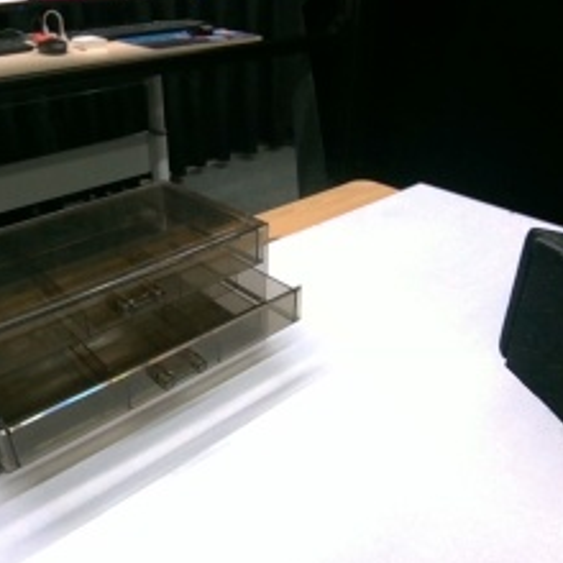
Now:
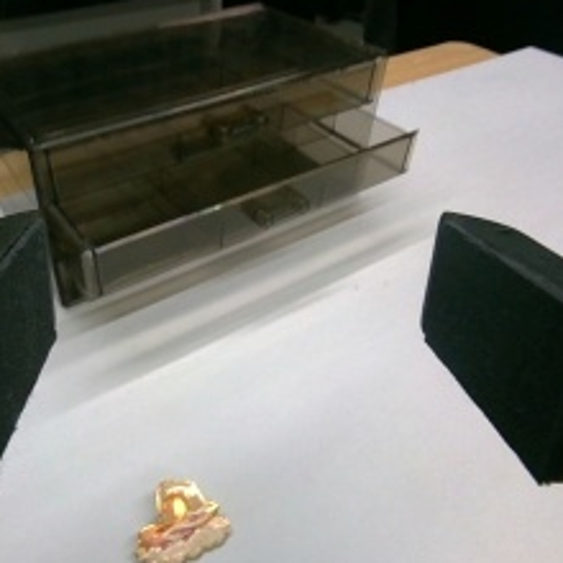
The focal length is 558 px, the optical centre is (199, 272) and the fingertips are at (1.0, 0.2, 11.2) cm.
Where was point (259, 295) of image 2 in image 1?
[173, 447]
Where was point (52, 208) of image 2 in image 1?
out of view
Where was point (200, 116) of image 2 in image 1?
[105, 295]
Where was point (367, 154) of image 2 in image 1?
[266, 306]
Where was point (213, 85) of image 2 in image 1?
[123, 261]
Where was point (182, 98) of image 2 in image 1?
[90, 280]
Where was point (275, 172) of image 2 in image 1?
[182, 331]
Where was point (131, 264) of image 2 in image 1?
[47, 434]
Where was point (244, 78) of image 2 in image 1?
[147, 254]
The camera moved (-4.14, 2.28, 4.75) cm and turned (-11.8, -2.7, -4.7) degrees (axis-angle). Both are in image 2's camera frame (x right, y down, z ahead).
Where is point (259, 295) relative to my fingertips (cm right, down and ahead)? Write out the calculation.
Same point in image 1: (173, 447)
Lens distortion: small
With the camera's turn undone = (173, 447) rotated by (11.8, 2.7, 4.7) degrees = (191, 325)
Disparity in x = 191 - 259 = -68 px
Pixels from centre = 191 - 199 = -8 px
Depth = (focal length * move right - pixels from centre * move ahead) / disparity = (558 * (-4.14) - (-8) * 4.75) / (-68) = (-2310.12 - (-38)) / (-68) = -2272.12 / (-68) = 33.4 cm
Right of the camera = (x - centre x) * depth / focal length = (259 - 199) * 33.4 / 558 = 3.6 cm
Down from the camera = (y - centre y) * depth / focal length = (295 - 272) * 33.4 / 558 = 1.4 cm
Offset = (right, down, depth) - fingertips = (3.6, 1.4, 33.4) - (1.0, 0.2, 11.2) = (2.6, 1.2, 22.2) cm
Between the fingers? no
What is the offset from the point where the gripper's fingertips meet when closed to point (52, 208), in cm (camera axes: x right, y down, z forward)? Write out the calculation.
Same point in image 1: out of view, so can't triangulate
Depth ~ 27.9 cm
Right of the camera = (x - centre x) * depth / focal length = (52 - 199) * 27.9 / 558 = -7.4 cm
Down from the camera = (y - centre y) * depth / focal length = (208 - 272) * 27.9 / 558 = -3.2 cm
Offset = (right, down, depth) - fingertips = (-7.4, -3.2, 27.9) - (1.0, 0.2, 11.2) = (-8.4, -3.4, 16.7) cm
Between the fingers? no
